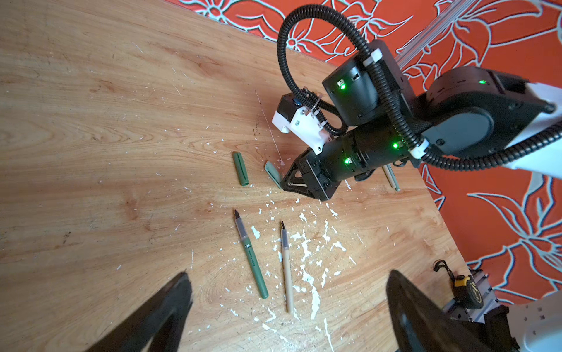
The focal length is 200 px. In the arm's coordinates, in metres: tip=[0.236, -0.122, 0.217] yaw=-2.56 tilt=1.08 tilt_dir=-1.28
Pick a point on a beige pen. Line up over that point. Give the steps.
Beige pen: at (284, 231)
Where the gripper would land: (206, 292)
Offset right in the picture ~ 0.107 m
Offset up in the picture ~ 0.081 m
Picture right, in the arm's axes = (cos(yaw), sin(yaw)) = (cos(-2.56), sin(-2.56)) = (-0.836, -0.549)
Picture up, in the arm's axes = (-sin(yaw), cos(yaw)) = (0.549, -0.836)
Move = offset right * picture right + offset up * picture up = 0.107 * (-0.836, -0.549) + 0.081 * (0.549, -0.836) = (-0.045, -0.126) m
Target = tip + move = (0.236, -0.122) + (-0.045, -0.126) = (0.191, -0.248) m
Length of the move = sqrt((-0.045)**2 + (-0.126)**2) = 0.134 m
Lined up before the move (within 0.02 m)? 0.134 >= 0.02, so no
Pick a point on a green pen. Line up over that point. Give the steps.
Green pen: at (244, 238)
Where the gripper would land: (206, 292)
Offset right in the picture ~ 0.041 m
Offset up in the picture ~ 0.064 m
Picture right, in the arm's axes = (cos(yaw), sin(yaw)) = (cos(-2.56), sin(-2.56)) = (-0.836, -0.549)
Picture up, in the arm's axes = (-sin(yaw), cos(yaw)) = (0.549, -0.836)
Move = offset right * picture right + offset up * picture up = 0.041 * (-0.836, -0.549) + 0.064 * (0.549, -0.836) = (0.001, -0.076) m
Target = tip + move = (0.236, -0.122) + (0.001, -0.076) = (0.237, -0.198) m
Length of the move = sqrt(0.001**2 + (-0.076)**2) = 0.076 m
Lined up before the move (within 0.02 m)? 0.076 >= 0.02, so no
